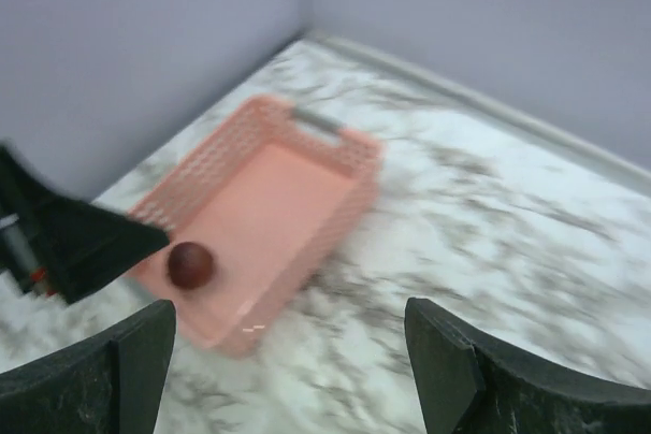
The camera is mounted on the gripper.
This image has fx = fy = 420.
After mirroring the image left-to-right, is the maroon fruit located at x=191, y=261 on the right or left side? right
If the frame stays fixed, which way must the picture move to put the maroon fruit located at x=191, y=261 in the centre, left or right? right
